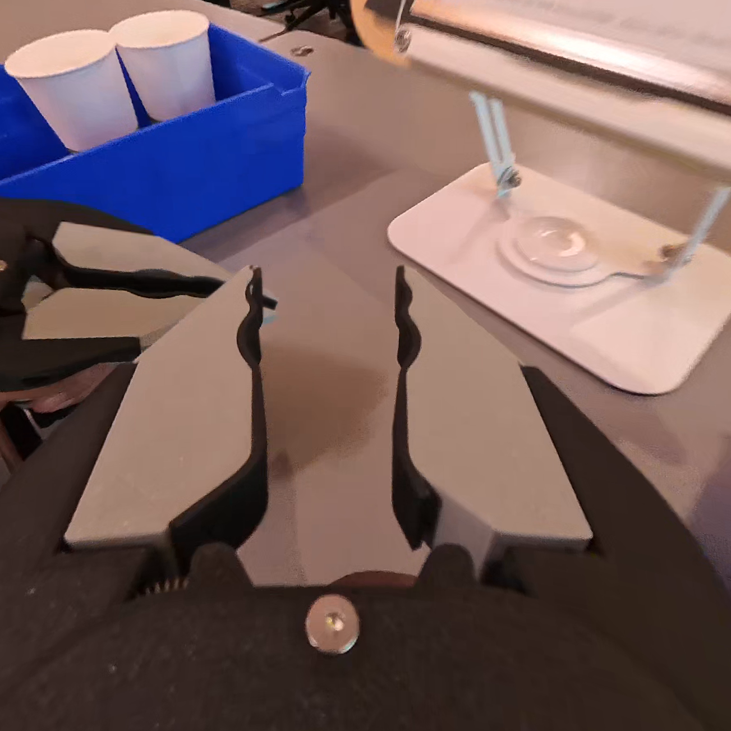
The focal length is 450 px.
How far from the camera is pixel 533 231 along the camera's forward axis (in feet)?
1.165

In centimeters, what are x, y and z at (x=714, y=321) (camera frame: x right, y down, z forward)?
(22.6, -3.4, 31.4)

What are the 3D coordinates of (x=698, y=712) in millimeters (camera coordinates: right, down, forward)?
(34, 35, 54)

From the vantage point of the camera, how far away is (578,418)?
0.282ft

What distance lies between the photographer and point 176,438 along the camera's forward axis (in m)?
0.076

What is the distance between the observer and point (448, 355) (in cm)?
9.8

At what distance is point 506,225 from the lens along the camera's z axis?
363 millimetres

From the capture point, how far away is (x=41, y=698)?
0.046m

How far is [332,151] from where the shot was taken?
0.445 m

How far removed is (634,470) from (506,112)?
52.3 cm

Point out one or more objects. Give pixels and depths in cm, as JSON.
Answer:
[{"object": "blue bin", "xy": [141, 176], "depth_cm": 29.3}]

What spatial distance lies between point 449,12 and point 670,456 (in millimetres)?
270

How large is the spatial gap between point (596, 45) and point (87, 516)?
10.08 inches

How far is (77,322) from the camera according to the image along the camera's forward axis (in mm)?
167
